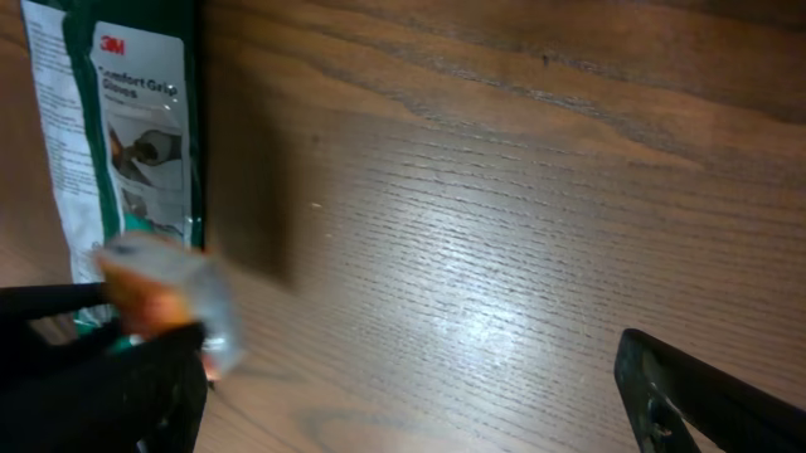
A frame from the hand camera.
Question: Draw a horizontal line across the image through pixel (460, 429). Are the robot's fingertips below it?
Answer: no

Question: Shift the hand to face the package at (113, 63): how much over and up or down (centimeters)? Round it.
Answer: 16 cm left, 6 cm up

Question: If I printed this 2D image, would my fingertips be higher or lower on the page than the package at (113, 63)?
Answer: lower

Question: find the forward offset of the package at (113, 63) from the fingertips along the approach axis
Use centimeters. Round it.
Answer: 17 cm

